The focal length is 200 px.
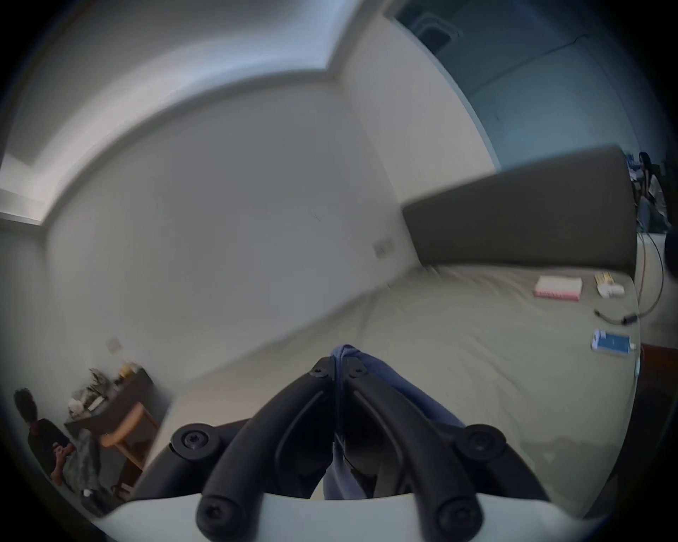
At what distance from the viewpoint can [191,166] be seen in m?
0.96

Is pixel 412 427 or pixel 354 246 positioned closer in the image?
pixel 412 427

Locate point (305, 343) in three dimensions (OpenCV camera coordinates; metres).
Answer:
(-0.184, 0.389, 1.032)

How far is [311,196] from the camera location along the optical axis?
124.7cm

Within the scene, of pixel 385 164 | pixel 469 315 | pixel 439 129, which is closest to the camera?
pixel 469 315

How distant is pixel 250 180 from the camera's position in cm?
110.7

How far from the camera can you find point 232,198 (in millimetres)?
1075

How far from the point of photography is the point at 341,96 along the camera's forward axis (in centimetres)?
129.2

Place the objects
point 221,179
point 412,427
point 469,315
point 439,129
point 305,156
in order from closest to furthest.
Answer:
point 412,427 → point 469,315 → point 439,129 → point 221,179 → point 305,156

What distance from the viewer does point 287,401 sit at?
0.218 feet

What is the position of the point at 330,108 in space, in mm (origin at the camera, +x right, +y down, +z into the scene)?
(-72, -1311, 1265)

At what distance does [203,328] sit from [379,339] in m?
1.05

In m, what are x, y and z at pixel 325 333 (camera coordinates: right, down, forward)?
(-0.076, 0.337, 1.063)

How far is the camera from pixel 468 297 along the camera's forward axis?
0.79m

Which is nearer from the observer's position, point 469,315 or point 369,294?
point 469,315

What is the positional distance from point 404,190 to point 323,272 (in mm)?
846

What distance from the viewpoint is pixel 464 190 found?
0.88m

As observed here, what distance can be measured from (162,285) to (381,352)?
51.27 inches

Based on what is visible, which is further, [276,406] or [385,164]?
[385,164]

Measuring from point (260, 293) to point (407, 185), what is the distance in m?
1.24

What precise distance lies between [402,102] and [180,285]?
1.80 meters

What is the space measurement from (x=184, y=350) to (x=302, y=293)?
90.5 centimetres

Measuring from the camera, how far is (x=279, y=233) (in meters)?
1.19
